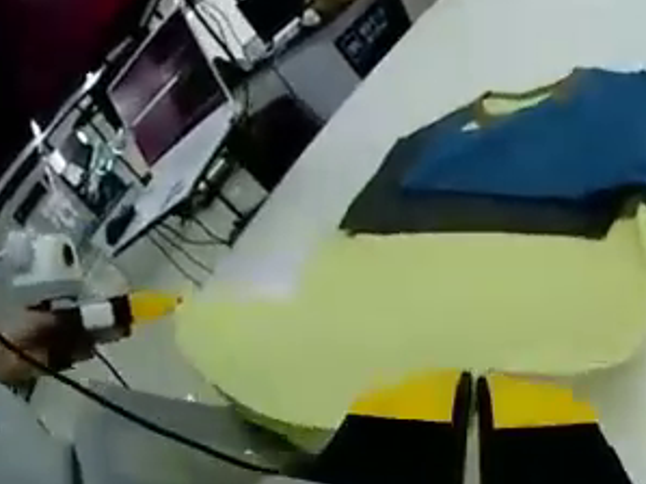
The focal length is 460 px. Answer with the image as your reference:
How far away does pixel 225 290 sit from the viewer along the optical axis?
0.650 m

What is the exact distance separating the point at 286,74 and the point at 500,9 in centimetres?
211.4

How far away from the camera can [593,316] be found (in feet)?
0.746

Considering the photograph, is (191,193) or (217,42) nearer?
(191,193)

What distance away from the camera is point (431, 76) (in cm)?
66.1

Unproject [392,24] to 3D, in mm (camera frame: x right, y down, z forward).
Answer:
(356, -1248, 2406)

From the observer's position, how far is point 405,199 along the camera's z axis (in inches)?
18.06

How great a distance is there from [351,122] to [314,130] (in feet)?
7.187

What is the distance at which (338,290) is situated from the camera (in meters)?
0.431

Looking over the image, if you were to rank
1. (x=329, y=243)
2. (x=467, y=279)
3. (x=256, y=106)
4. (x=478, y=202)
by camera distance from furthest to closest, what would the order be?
(x=256, y=106) → (x=329, y=243) → (x=478, y=202) → (x=467, y=279)

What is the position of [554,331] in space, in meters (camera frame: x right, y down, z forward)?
(0.132, 0.057, 0.241)

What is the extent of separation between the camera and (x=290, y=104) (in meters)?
2.828

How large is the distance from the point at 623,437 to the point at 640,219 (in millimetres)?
143

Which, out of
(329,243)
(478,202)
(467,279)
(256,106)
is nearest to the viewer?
(467,279)

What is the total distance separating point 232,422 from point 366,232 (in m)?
0.239

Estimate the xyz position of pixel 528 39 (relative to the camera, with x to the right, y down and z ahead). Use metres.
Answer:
(0.267, -0.271, 0.522)

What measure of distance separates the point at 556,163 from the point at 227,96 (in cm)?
68.3

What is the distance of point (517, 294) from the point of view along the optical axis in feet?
0.922

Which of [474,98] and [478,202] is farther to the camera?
[474,98]

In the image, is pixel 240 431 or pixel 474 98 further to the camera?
pixel 474 98

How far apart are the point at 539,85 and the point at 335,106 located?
229.2 cm

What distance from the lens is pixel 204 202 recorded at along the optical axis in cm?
458.4

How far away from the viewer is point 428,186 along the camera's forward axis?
1.433ft
